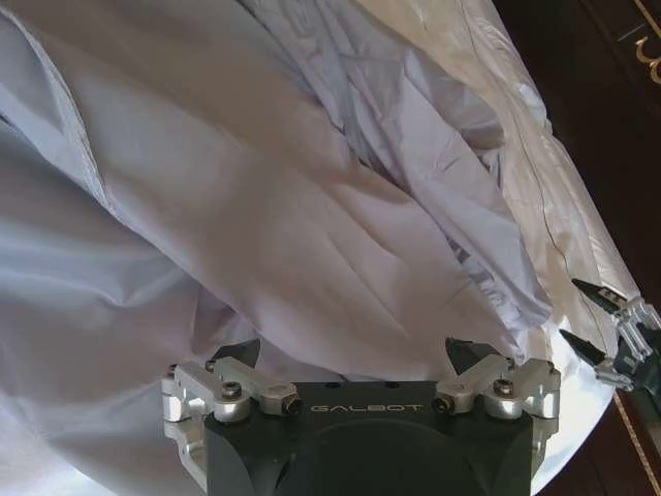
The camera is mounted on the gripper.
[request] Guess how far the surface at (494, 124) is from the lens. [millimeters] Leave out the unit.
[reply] 551
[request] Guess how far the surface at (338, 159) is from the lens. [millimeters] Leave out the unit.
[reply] 429
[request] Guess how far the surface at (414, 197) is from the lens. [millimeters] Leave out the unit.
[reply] 484
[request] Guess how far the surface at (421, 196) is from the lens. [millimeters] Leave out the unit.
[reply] 481
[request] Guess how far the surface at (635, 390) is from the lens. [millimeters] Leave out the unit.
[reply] 460
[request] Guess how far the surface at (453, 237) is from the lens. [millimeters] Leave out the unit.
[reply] 494
